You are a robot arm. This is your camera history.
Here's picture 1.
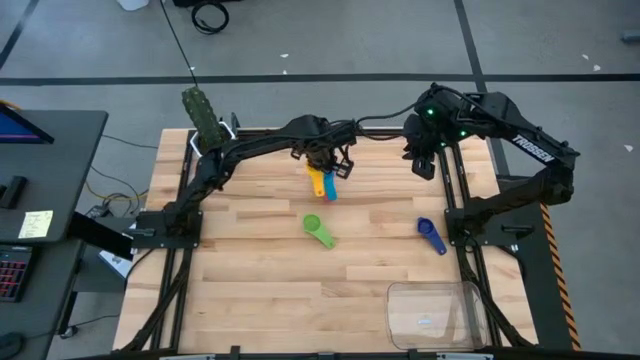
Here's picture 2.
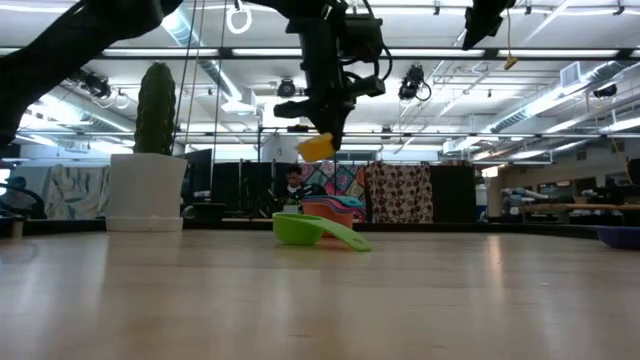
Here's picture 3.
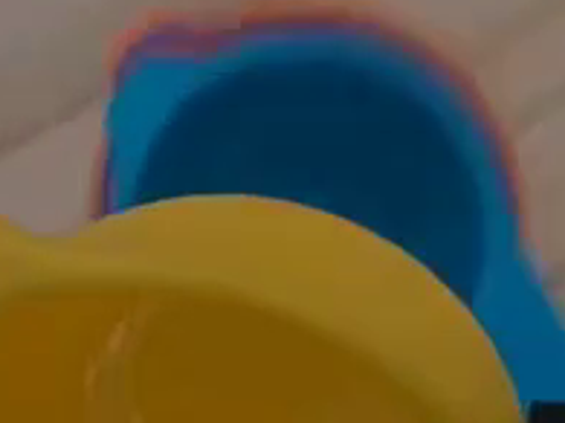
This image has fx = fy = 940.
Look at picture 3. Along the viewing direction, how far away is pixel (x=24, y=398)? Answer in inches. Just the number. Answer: 4.6
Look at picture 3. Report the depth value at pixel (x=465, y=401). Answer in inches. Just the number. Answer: 3.5
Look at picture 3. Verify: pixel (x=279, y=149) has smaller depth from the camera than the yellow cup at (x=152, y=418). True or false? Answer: false
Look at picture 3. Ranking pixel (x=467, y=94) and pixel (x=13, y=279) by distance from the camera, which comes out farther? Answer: pixel (x=467, y=94)
